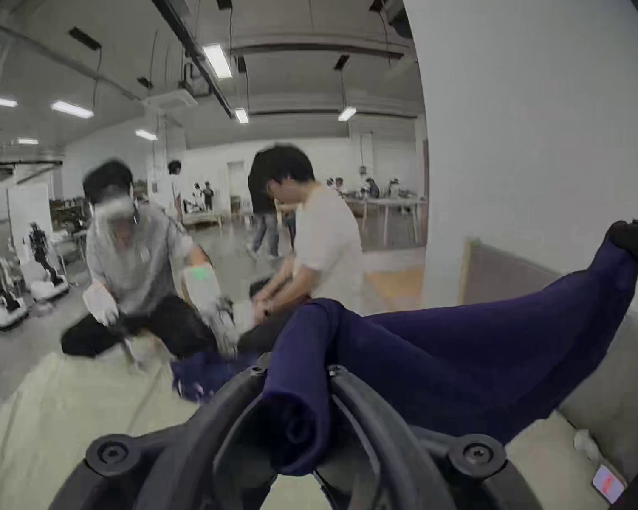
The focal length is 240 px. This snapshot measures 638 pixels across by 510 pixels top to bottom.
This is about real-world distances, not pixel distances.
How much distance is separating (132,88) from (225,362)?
9.159 metres

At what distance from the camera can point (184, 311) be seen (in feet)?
3.066

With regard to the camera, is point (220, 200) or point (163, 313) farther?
point (220, 200)

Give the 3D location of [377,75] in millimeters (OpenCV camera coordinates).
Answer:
(2196, -6278, 6836)

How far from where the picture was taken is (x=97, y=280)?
0.770 metres

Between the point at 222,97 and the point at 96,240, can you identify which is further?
the point at 222,97

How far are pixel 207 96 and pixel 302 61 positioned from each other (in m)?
3.546

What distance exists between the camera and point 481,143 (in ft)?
2.688

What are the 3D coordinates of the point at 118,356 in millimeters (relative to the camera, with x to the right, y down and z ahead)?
(-854, 441, 735)

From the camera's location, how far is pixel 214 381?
60.3 cm

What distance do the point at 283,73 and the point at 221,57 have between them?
4720 millimetres

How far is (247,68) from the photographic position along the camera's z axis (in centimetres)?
596.9

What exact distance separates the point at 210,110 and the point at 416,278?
8301mm

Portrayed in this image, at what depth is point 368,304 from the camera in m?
2.115

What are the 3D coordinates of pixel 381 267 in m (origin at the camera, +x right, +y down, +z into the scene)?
(0.793, 0.162, 2.996)

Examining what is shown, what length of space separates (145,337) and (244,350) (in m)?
0.562

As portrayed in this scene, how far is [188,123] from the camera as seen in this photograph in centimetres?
678.4

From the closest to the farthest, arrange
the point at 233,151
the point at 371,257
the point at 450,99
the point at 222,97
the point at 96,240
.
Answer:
the point at 96,240 < the point at 450,99 < the point at 371,257 < the point at 222,97 < the point at 233,151

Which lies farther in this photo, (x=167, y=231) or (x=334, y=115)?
(x=334, y=115)

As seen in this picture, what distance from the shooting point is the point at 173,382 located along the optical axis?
1.886ft

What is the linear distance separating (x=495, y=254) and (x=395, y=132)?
8947 millimetres

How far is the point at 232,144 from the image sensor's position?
738.1 centimetres

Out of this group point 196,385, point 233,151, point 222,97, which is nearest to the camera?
point 196,385
